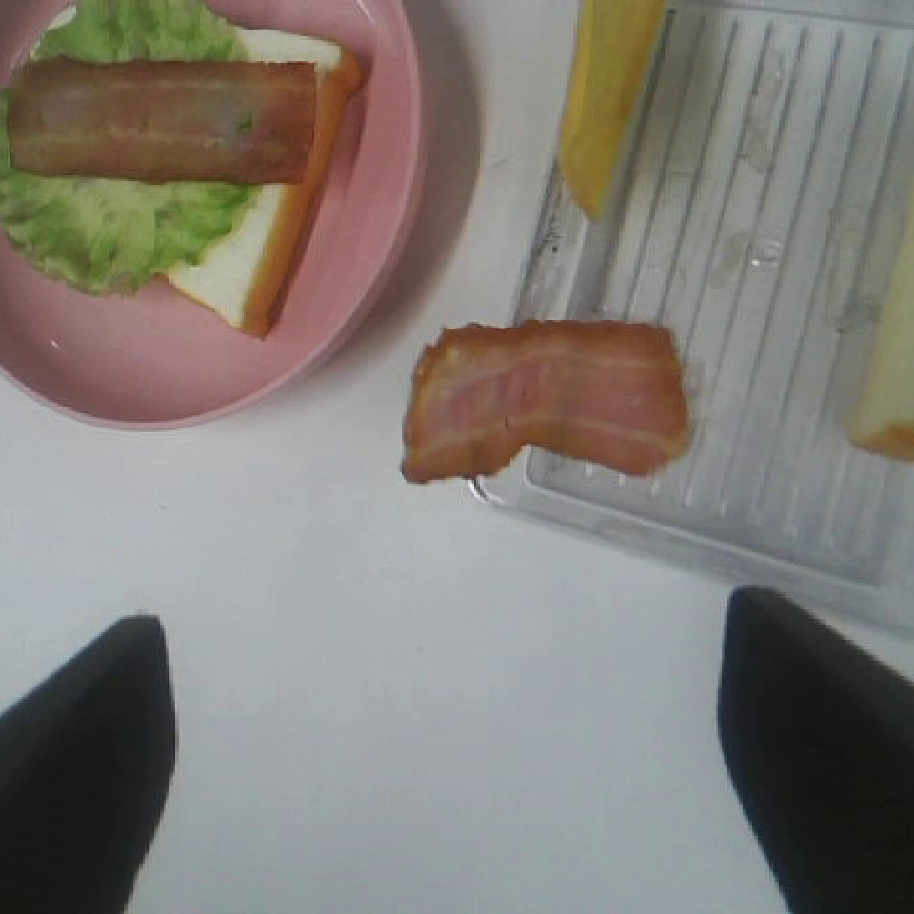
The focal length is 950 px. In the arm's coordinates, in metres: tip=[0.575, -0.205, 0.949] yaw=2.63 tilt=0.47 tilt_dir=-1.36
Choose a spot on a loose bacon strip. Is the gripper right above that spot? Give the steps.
Loose bacon strip: at (543, 397)
Spot straight below the gripper: (613, 509)
Gap right in the picture ≈ -0.021 m
Gap up in the picture ≈ 0.037 m
Picture right, in the arm's axes = (cos(yaw), sin(yaw)) = (cos(2.63), sin(2.63)) = (-0.872, 0.490)
Picture up, in the arm's axes = (-sin(yaw), cos(yaw)) = (-0.490, -0.872)
Move = gap right × picture right + gap up × picture up = -0.021 × (-0.872, 0.490) + 0.037 × (-0.490, -0.872) = (0.000, -0.043) m
New position = tip + move = (0.575, -0.205) + (0.000, -0.043) = (0.575, -0.248) m
Distance to move = √(0.000² + (-0.043)²) = 0.043 m
Lined up (within 0.02 m)? 0.043 ≥ 0.02, so no
